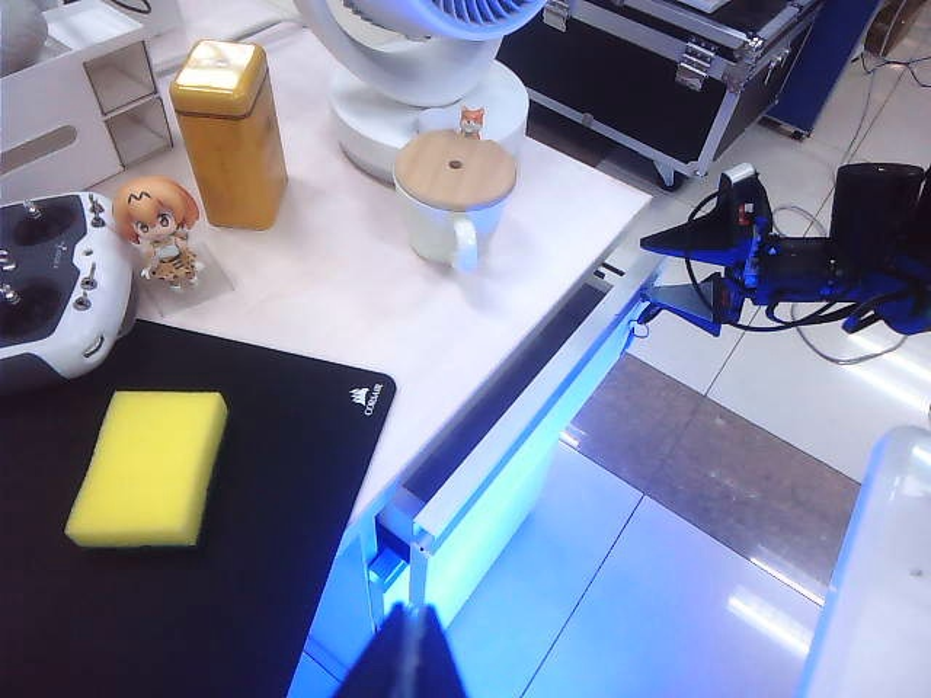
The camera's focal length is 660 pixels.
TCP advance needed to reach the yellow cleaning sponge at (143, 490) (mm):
243
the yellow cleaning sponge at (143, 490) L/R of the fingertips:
left
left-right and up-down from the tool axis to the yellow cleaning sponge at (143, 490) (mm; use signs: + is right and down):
[-195, 189]
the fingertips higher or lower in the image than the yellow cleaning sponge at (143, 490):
lower
